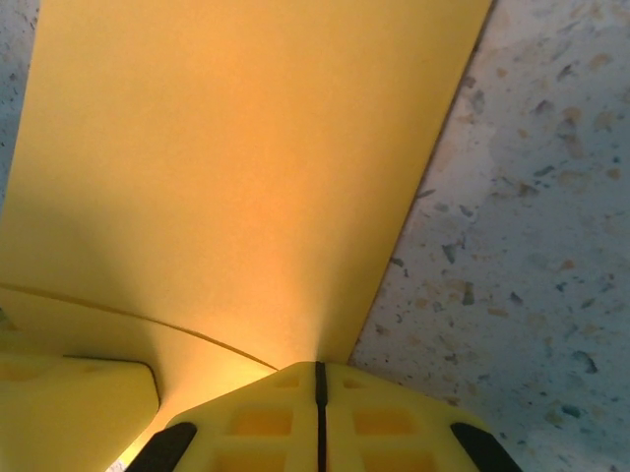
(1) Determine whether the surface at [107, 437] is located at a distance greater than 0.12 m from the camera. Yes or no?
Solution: No
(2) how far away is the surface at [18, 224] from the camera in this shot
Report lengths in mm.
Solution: 111 mm
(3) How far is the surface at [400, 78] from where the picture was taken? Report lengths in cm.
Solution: 6.6 cm
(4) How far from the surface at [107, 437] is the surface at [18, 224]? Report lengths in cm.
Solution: 6.7 cm
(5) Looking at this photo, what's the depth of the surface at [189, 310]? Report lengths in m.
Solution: 0.099 m
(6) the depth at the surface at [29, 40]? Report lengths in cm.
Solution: 10.9 cm
